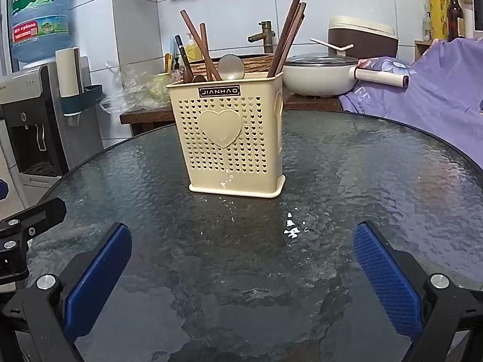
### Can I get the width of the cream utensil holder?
About 13.3 centimeters.

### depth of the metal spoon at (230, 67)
About 34.7 centimeters.

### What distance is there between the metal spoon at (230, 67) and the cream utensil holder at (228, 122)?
About 7.4 centimeters.

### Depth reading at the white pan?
About 83.1 centimeters.

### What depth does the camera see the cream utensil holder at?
About 33.0 centimeters.

